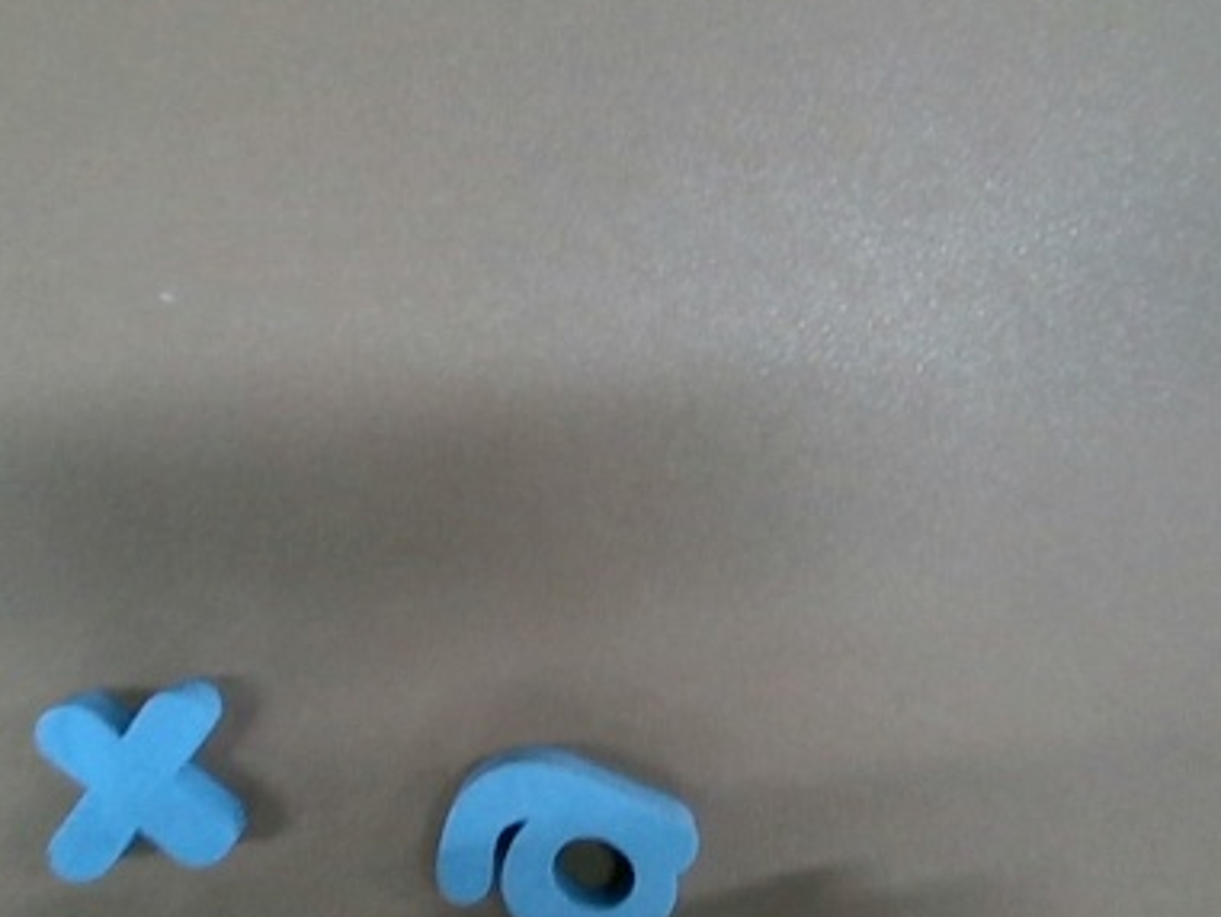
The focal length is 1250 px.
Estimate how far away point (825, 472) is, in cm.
17.3
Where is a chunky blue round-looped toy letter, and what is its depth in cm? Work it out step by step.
Pixel: (533, 803)
Edge pixels: (457, 802), (673, 899)
Size in pixels = sqrt((673 - 457)^2 + (899 - 802)^2) = 237 px
Real size ≈ 3.2 cm
Distance = focal length * real size / size in pixels = 1250 * 3.2 / 237 = 16.9 cm
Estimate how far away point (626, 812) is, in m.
0.169
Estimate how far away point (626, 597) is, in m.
0.173
